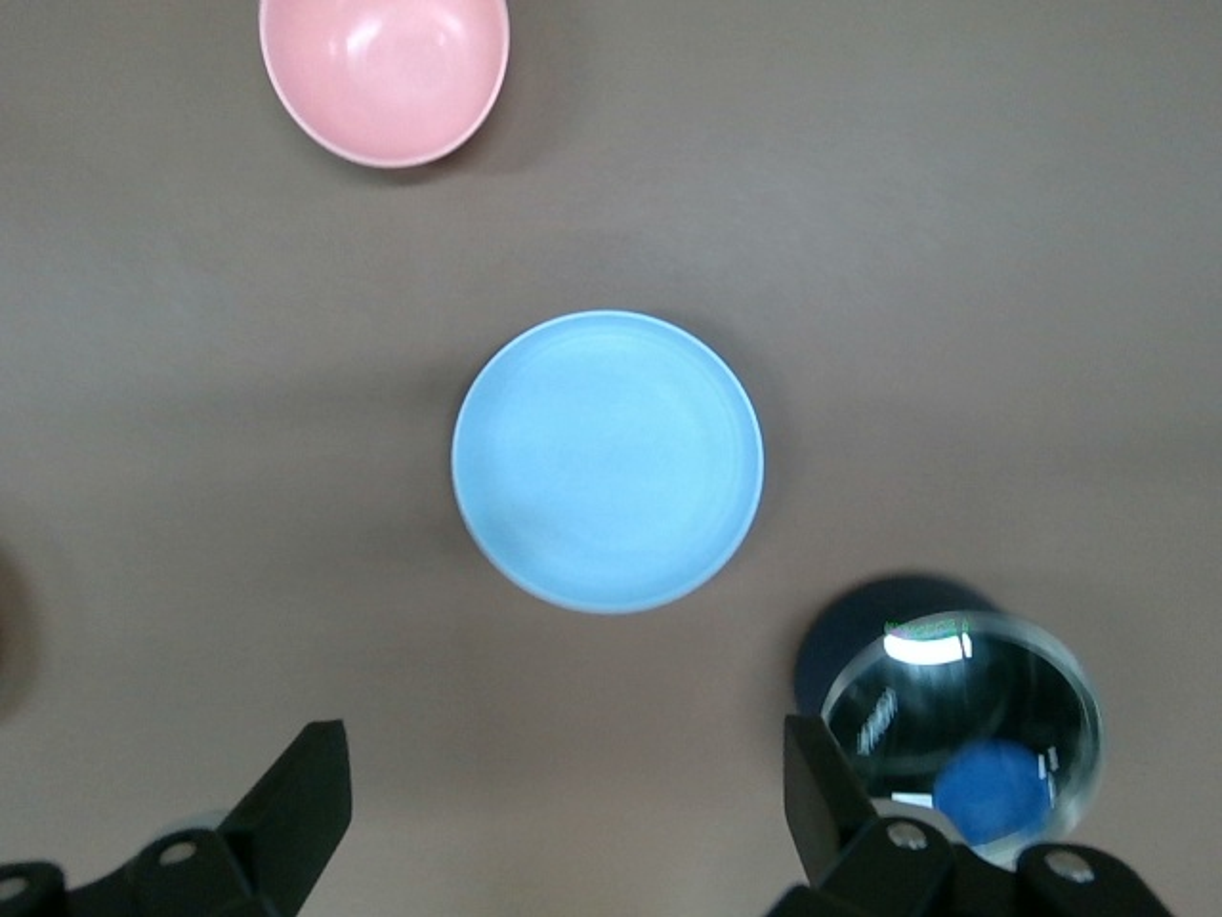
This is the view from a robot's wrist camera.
1. What's the blue plate at x=608, y=447's width?
1: 0.03 m
2: 0.06 m
3: 0.20 m
4: 0.11 m
3
